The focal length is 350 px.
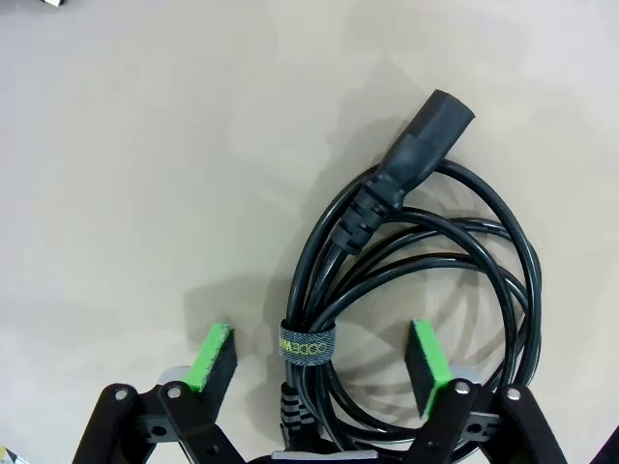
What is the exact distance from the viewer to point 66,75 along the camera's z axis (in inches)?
4.69

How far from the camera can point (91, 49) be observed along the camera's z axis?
11.7 cm

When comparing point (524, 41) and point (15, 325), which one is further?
point (15, 325)

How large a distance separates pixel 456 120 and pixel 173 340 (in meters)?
0.15

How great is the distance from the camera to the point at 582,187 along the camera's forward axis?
0.453 feet

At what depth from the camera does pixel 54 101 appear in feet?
0.40

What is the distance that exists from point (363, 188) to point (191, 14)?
99 mm

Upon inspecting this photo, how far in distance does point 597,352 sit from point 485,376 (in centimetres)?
9.2

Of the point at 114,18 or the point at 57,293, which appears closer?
the point at 114,18

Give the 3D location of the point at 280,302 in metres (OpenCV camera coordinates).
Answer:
(-0.013, 0.027, 0.147)

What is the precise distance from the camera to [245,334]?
150mm

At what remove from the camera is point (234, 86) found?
125mm

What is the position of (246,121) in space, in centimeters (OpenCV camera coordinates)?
(-2.5, -4.5, 12.9)

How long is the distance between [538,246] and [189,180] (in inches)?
6.29

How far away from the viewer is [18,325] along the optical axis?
5.83 inches

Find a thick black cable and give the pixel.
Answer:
(387, 184)

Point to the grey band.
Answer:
(308, 344)

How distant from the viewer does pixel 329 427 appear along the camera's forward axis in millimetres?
139
